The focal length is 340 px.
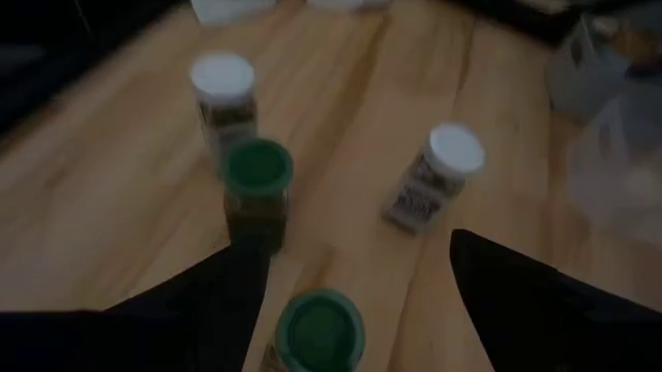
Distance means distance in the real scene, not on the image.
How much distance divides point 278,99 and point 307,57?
8.9 cm

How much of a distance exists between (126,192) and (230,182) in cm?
15.5

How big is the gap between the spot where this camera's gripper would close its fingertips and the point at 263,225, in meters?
0.142

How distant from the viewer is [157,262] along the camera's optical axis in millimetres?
272

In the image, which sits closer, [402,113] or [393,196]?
[393,196]

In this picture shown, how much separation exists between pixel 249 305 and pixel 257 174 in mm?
129

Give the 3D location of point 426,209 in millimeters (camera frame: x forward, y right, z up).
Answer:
(293, 81, -17)

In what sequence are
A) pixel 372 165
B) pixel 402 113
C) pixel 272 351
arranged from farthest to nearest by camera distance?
pixel 402 113 > pixel 372 165 > pixel 272 351

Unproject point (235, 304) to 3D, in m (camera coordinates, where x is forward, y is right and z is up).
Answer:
(0.079, -0.023, -0.027)

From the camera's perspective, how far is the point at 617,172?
35.9 centimetres

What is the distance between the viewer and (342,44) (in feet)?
1.519

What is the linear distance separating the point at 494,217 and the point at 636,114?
0.281 meters

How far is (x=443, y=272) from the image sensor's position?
0.315 m

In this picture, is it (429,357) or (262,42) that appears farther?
(262,42)

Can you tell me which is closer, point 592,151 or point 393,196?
point 393,196

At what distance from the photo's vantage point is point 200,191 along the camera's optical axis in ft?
1.021

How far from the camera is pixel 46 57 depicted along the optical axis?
1.123 ft

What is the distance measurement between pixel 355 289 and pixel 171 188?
0.191m

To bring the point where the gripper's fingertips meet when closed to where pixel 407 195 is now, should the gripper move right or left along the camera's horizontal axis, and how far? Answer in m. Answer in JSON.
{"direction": "right", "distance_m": 0.054}

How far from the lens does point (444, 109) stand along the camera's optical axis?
0.436 meters

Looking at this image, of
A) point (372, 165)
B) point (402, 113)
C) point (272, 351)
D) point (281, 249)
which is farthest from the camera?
point (402, 113)

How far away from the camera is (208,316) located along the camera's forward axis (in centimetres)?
6.6

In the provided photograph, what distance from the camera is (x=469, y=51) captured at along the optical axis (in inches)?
20.28

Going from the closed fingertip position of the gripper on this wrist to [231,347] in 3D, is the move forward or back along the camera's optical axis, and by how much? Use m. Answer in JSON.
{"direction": "back", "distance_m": 0.032}

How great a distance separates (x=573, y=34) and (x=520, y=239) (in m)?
0.333

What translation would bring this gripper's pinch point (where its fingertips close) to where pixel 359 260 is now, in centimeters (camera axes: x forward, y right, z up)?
(19.6, 1.4, -4.6)

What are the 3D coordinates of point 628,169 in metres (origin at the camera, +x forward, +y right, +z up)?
(0.344, 0.307, 0.020)
